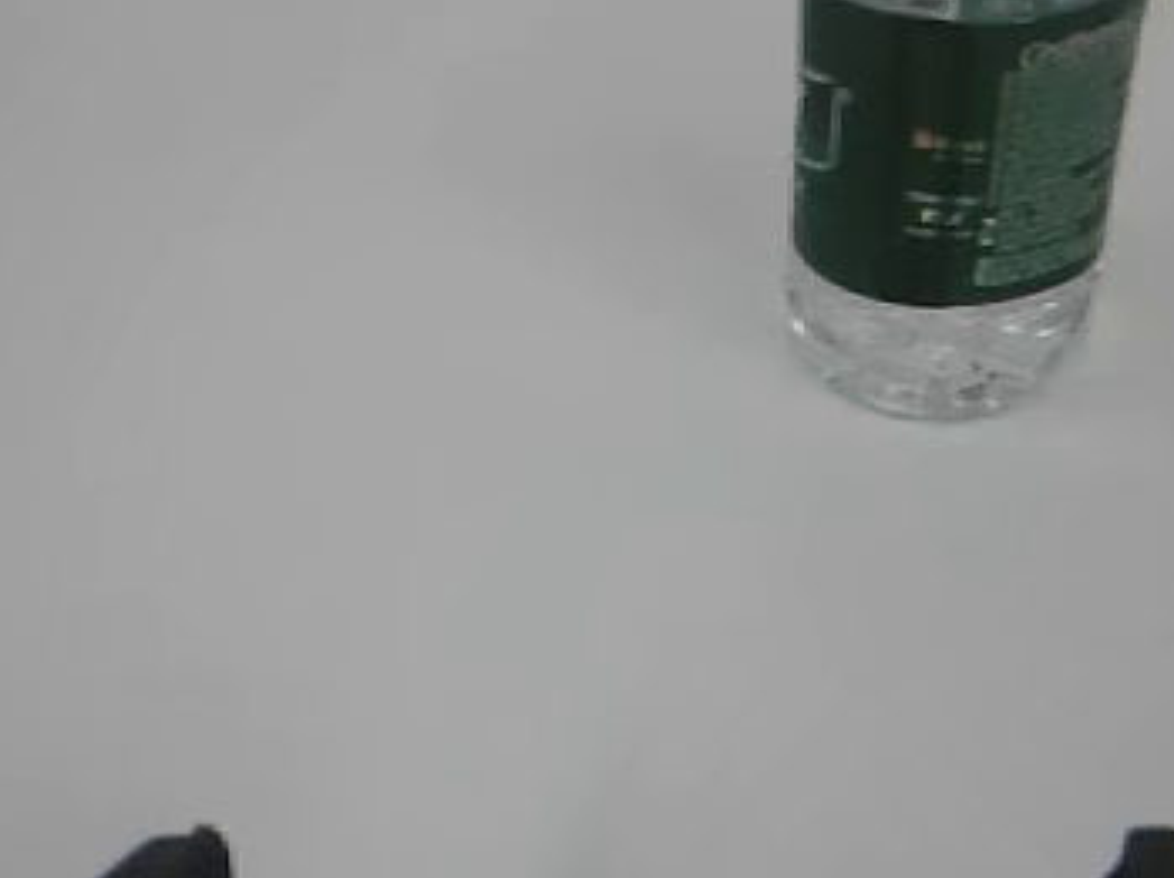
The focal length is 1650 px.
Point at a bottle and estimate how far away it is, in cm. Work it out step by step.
Location: (960, 119)
Endpoints: (798, 103), (1124, 114)
Size in pixels = √((1124 − 798)² + (114 − 103)²) = 326 px
Actual size ≈ 5.5 cm
Depth = focal length × actual size / size in pixels = 1650 × 5.5 / 326 = 27.8 cm
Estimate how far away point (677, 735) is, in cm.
25.7
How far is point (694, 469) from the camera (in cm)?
30.6
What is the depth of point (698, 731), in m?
0.258
